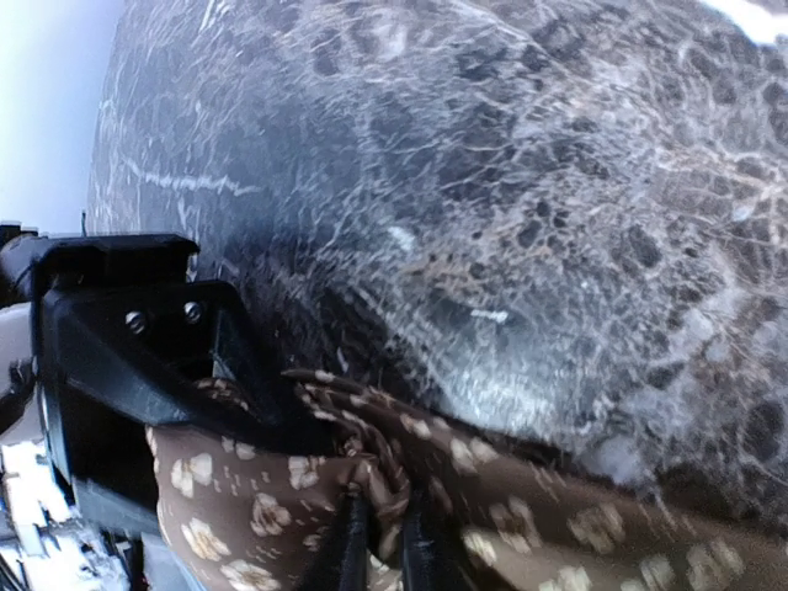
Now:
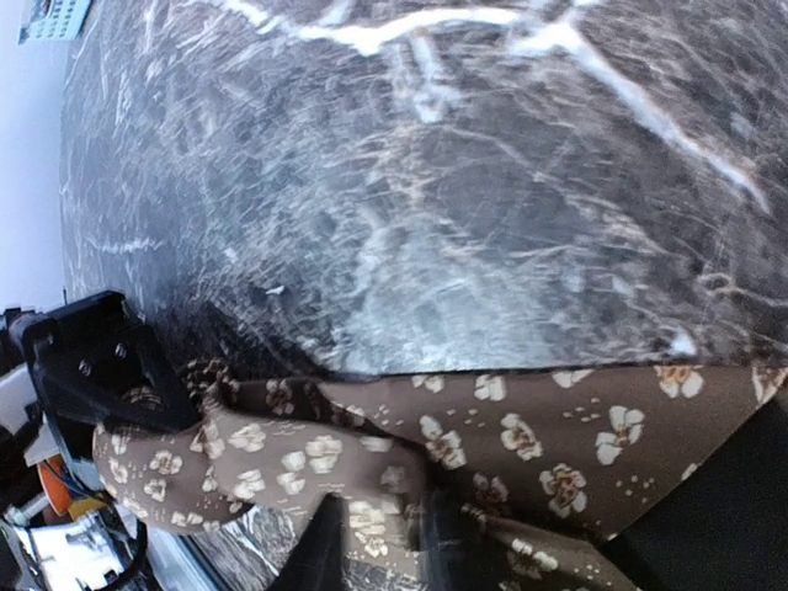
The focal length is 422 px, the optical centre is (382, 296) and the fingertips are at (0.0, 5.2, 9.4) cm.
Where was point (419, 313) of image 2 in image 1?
[756, 415]
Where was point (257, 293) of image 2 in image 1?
[449, 308]
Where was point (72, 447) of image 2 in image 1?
[76, 450]
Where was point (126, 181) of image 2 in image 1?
[203, 100]
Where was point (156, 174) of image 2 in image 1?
[264, 95]
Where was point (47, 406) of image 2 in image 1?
[51, 369]
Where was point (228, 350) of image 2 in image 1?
[350, 365]
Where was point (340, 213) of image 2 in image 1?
[673, 243]
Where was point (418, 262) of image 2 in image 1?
[781, 352]
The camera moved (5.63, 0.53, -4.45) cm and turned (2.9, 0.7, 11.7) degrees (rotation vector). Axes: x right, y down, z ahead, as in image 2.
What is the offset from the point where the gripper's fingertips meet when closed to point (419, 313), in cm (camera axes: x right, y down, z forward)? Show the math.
In image 1: (756, 415)
Lens distortion: too large to triangulate
Depth: about 9.3 cm
Right of the camera = (x - centre x) * depth / focal length = (419 - 382) * 9.3 / 422 = 0.8 cm
Down from the camera = (y - centre y) * depth / focal length = (313 - 296) * 9.3 / 422 = 0.4 cm
Offset = (right, down, depth) - fingertips = (0.8, 0.4, 9.3) - (0.0, 5.2, 9.4) = (0.8, -4.8, -0.1) cm
Between the fingers? no
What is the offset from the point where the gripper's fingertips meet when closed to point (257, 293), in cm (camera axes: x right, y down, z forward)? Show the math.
In image 1: (449, 308)
Lens distortion: small
Without the rotation = (449, 308) rotated by (-2.9, -0.7, -11.7) degrees = (447, 316)
Disparity in x = 447 - 257 = 190 px
Pixels from centre = 447 - 382 = 65 px
Depth = (focal length * move right - pixels from centre * move ahead) / disparity = (422 * 5.63 - 65 * (-4.45)) / 190 = (2375.86 - (-289.25)) / 190 = 2665.11 / 190 = 14.0 cm
Right of the camera = (x - centre x) * depth / focal length = (257 - 382) * 14.0 / 422 = -4.1 cm
Down from the camera = (y - centre y) * depth / focal length = (293 - 296) * 14.0 / 422 = -0.1 cm
Offset = (right, down, depth) - fingertips = (-4.1, -0.1, 14.0) - (0.0, 5.2, 9.4) = (-4.1, -5.3, 4.6) cm
Between the fingers? no
